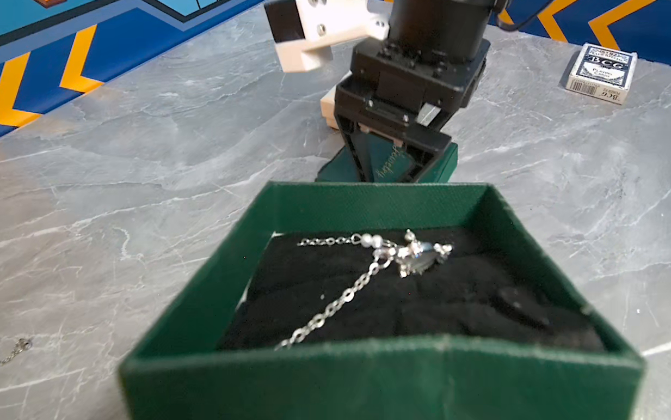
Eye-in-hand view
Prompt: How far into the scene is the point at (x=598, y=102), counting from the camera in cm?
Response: 38.8 cm

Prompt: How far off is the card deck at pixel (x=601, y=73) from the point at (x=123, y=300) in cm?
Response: 53.2 cm

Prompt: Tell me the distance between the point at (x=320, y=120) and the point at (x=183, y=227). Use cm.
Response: 17.7 cm

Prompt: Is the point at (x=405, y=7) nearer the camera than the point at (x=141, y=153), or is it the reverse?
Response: the point at (x=405, y=7)

